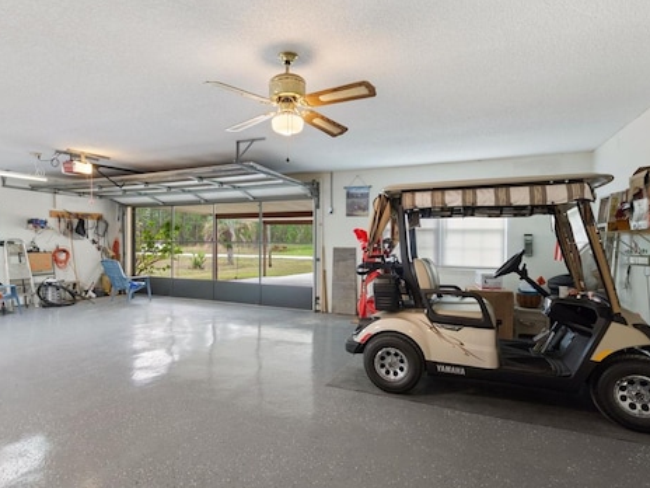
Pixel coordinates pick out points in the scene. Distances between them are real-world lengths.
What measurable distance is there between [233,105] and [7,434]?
3292 millimetres

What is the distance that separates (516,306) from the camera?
19.5ft

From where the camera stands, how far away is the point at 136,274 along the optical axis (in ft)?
32.1

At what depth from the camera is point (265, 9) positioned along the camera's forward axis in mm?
2132

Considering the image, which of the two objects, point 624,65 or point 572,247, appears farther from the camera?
point 572,247

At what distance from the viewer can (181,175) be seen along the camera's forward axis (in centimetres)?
612

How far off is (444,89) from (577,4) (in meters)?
1.27

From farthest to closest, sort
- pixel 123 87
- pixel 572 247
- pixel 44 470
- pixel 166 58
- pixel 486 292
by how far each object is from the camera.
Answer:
1. pixel 486 292
2. pixel 572 247
3. pixel 123 87
4. pixel 166 58
5. pixel 44 470

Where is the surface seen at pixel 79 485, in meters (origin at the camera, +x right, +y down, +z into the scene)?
(-1.39, 1.36, 2.02)

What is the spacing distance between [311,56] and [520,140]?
3.79 m

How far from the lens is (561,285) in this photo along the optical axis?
4790 millimetres

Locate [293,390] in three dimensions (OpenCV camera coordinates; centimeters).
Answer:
(-31, 137, 355)

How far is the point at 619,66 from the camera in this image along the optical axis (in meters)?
3.12

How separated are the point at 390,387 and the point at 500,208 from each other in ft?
6.49

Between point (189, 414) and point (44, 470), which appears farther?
point (189, 414)

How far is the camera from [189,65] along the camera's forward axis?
2.80 metres

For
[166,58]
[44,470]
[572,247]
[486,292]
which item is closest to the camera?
[44,470]

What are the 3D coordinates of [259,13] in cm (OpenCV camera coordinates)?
(-39, -135, 217)

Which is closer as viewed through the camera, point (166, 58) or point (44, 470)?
point (44, 470)

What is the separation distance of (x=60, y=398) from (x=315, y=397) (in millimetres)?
2234

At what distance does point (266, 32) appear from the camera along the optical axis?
238cm

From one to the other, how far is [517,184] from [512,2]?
5.04 ft

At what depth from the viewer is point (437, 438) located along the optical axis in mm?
2793
